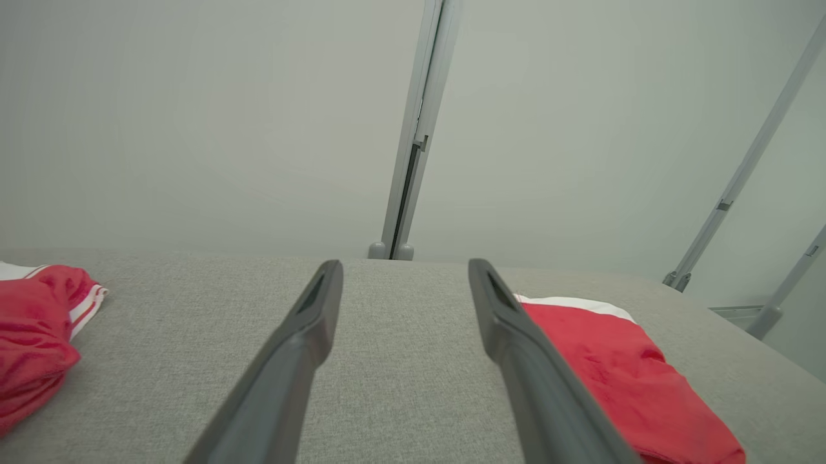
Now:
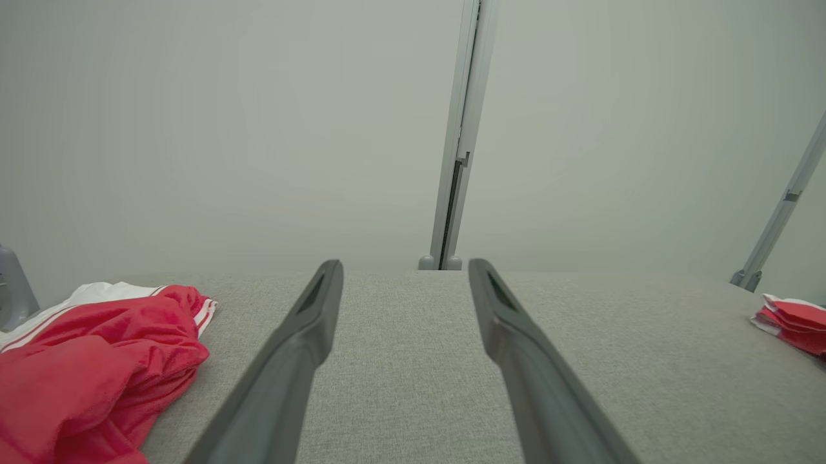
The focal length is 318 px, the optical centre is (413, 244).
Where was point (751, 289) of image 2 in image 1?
[680, 289]
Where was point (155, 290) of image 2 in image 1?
[32, 271]
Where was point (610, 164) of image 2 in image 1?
[565, 161]
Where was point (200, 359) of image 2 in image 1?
[63, 366]
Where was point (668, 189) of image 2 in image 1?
[615, 191]
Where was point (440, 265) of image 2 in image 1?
[391, 254]
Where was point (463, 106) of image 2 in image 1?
[424, 85]
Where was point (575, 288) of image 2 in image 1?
[524, 285]
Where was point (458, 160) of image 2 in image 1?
[416, 143]
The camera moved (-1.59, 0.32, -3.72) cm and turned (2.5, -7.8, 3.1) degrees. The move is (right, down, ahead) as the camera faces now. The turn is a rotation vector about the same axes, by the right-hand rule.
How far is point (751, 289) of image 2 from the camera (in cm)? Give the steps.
In image 1: (680, 289)
Lens distortion: too large to triangulate
Depth ≈ 94.4 cm
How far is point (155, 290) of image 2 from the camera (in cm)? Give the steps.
In image 1: (32, 271)
Lens distortion: too large to triangulate
Depth ≈ 34.2 cm
